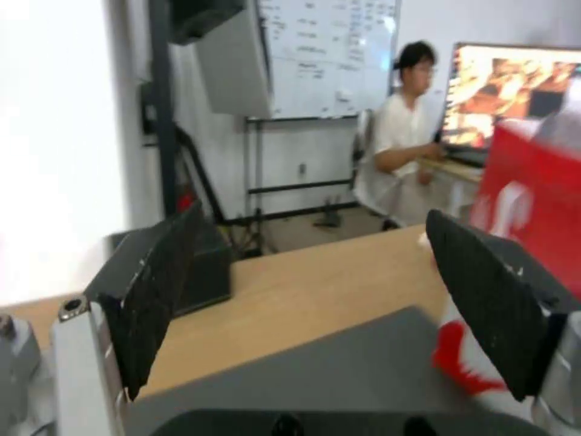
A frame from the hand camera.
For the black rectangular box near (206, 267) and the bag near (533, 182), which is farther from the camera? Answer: The black rectangular box.
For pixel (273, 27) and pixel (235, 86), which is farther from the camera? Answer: Pixel (273, 27).
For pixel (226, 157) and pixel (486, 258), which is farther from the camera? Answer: Pixel (226, 157).
